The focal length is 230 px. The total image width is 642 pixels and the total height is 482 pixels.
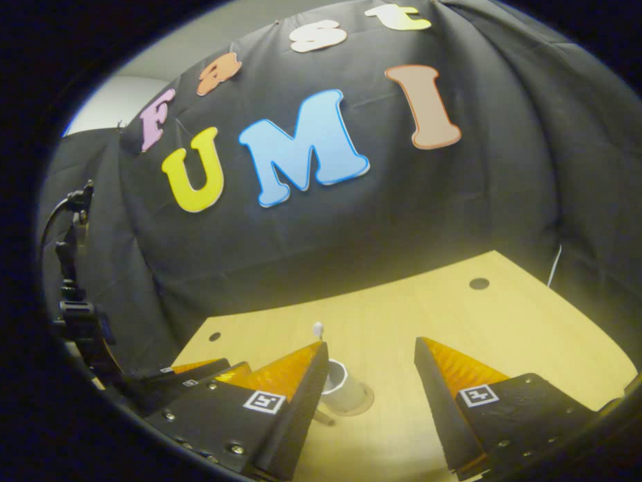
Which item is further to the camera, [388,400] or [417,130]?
[417,130]

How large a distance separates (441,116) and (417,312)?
0.566 meters

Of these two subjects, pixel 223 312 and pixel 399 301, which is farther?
pixel 223 312

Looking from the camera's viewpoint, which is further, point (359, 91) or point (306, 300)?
point (306, 300)

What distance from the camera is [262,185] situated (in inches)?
25.67

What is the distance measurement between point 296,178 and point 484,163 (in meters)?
0.518

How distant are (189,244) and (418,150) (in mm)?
858

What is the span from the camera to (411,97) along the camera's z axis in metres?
0.449

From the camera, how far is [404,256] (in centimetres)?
61.7

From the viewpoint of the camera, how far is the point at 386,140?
510 millimetres

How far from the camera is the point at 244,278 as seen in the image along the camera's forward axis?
78.1 cm

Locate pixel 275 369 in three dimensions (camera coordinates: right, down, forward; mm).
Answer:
(-28, 76, 103)

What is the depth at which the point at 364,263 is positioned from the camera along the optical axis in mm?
648

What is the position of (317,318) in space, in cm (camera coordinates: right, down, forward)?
(-1.3, 23.6, 59.0)

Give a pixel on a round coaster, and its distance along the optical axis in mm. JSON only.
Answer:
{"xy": [362, 406], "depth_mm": 264}

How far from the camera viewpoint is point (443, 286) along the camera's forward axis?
514mm

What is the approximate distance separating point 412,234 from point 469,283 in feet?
0.704

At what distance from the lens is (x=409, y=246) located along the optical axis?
0.603 meters
